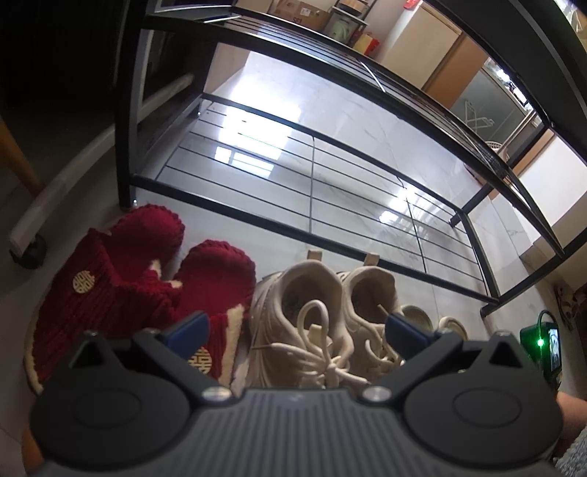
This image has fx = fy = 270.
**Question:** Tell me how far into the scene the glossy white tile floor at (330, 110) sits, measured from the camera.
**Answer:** 840 mm.

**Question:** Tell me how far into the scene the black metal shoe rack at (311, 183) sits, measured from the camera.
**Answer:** 505 mm.

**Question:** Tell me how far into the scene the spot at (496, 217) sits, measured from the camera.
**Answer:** 1074 mm.

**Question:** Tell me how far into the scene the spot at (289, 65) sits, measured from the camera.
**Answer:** 1023 mm.

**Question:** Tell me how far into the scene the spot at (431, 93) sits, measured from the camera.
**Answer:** 2003 mm.

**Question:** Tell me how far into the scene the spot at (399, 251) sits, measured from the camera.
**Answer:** 516 mm.

